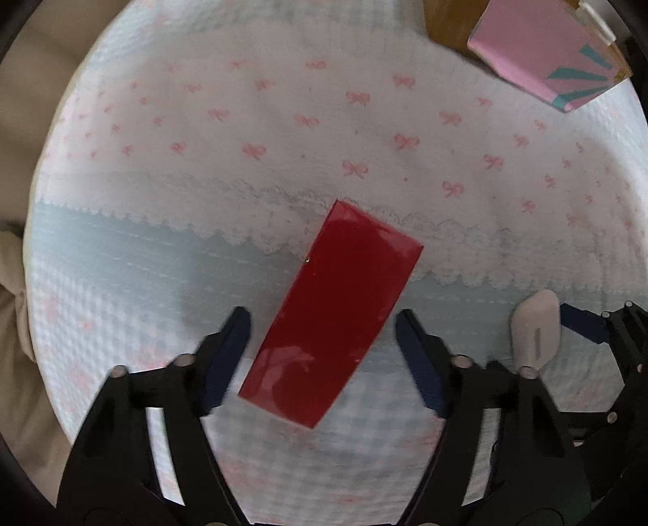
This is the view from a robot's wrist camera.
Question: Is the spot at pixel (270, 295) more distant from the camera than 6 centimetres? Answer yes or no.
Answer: Yes

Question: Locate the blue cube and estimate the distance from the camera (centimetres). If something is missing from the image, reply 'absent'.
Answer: absent

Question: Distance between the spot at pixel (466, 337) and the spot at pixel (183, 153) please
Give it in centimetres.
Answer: 20 centimetres

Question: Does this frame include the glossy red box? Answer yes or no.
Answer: Yes

